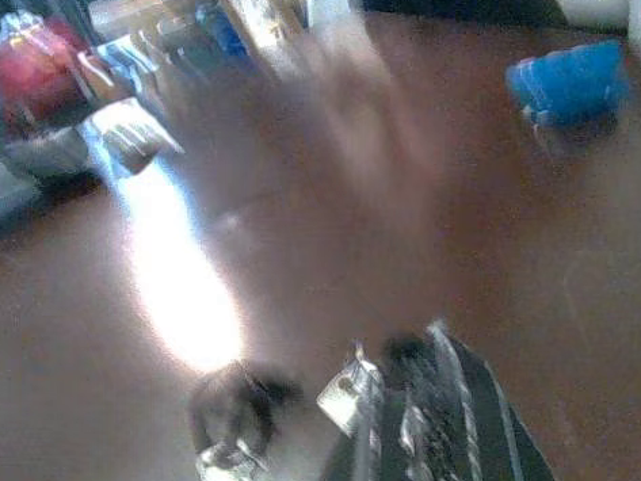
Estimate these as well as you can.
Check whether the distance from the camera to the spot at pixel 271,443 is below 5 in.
Nope
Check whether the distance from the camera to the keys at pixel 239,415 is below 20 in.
Yep
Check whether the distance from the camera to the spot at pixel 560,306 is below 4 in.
Nope
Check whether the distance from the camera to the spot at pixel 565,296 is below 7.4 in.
Nope
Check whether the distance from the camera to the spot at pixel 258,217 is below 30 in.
Yep
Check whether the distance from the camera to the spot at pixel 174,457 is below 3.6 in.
Nope
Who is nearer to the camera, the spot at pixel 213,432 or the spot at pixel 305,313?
spot at pixel 213,432
